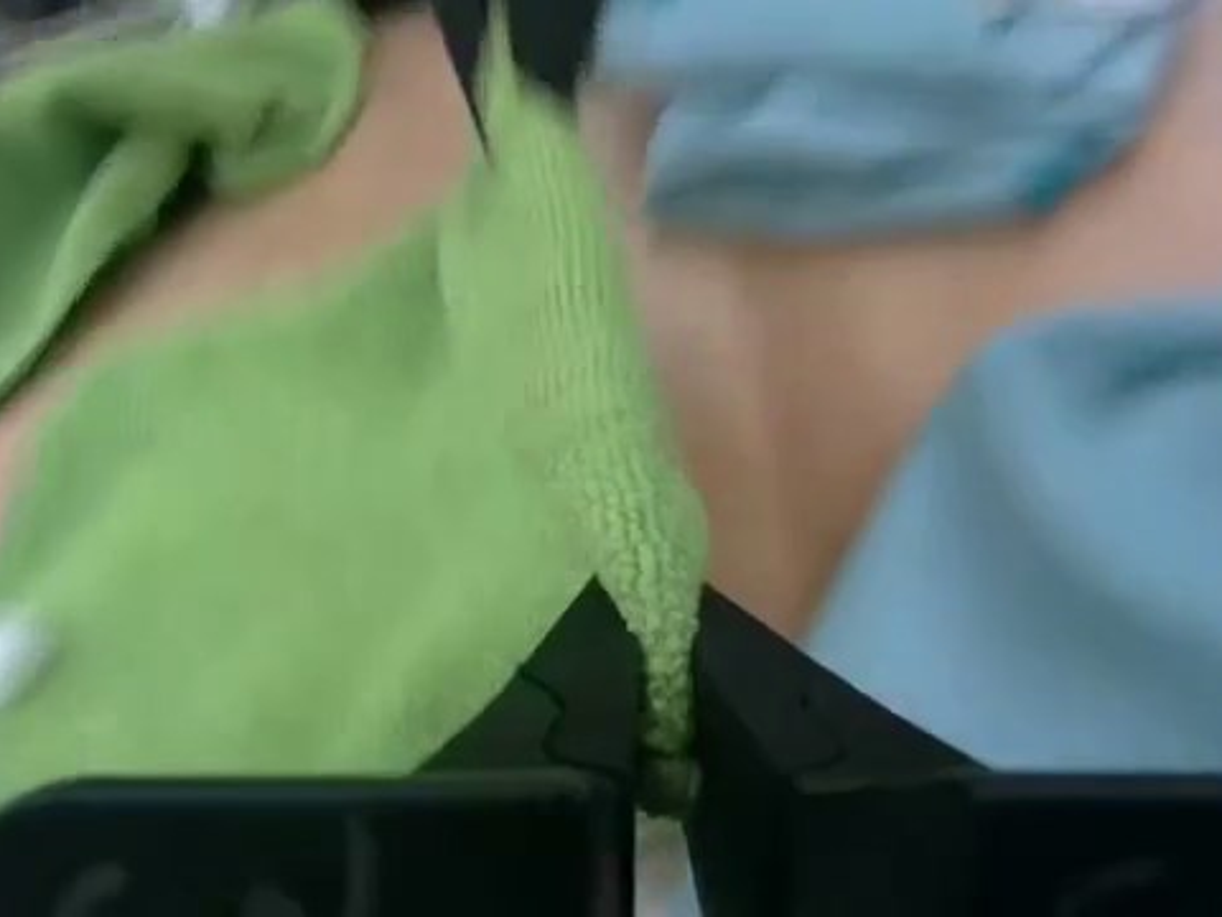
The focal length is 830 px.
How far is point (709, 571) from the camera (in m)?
0.164
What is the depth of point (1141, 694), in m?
0.113
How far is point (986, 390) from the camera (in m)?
0.152
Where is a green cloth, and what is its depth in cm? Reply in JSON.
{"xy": [352, 472], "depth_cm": 19.9}
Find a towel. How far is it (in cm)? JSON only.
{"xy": [874, 118], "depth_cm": 21.8}
